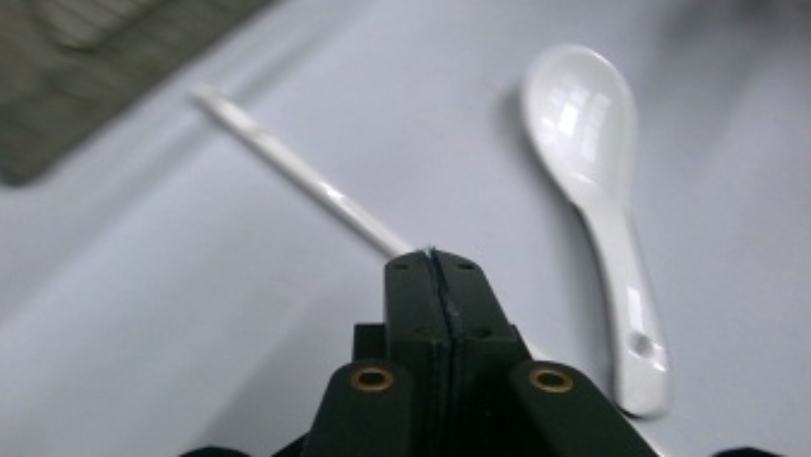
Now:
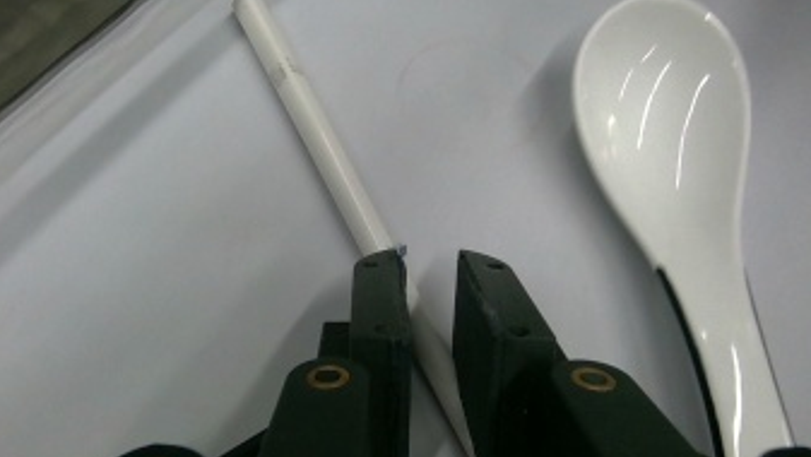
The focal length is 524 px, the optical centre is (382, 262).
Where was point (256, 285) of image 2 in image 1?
[314, 214]
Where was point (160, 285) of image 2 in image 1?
[248, 211]
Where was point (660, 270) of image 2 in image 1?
[577, 207]
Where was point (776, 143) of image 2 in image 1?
[653, 144]
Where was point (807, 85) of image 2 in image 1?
[673, 110]
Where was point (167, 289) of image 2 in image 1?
[253, 214]
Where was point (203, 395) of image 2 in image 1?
[281, 278]
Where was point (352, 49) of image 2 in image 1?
[373, 72]
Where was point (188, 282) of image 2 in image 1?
[268, 211]
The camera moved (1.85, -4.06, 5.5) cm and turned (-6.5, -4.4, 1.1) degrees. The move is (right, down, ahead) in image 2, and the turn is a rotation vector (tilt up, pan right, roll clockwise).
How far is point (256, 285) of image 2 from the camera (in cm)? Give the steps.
Match in image 1: (314, 214)
Lens distortion: small
Without the rotation = (314, 214) rotated by (6.5, 4.4, -1.1) degrees = (352, 155)
Parallax in y = 155 - 285 = -130 px
Pixels from centre = 155 - 262 = -107 px
Depth = (focal length · move down - pixels from centre · move ahead) / parallax = (524 · (-4.06) - (-107) · 5.5) / (-130) = (-2127.44 - (-588.5)) / (-130) = -1538.94 / (-130) = 11.8 cm
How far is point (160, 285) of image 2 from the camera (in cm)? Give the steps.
Match in image 1: (248, 211)
Lens distortion: small
Without the rotation = (248, 211) rotated by (6.5, 4.4, -1.1) degrees = (287, 154)
Parallax in y = 154 - 285 = -131 px
Pixels from centre = 154 - 262 = -108 px
Depth = (focal length · move down - pixels from centre · move ahead) / parallax = (524 · (-4.06) - (-108) · 5.5) / (-131) = (-2127.44 - (-594)) / (-131) = -1533.44 / (-131) = 11.7 cm
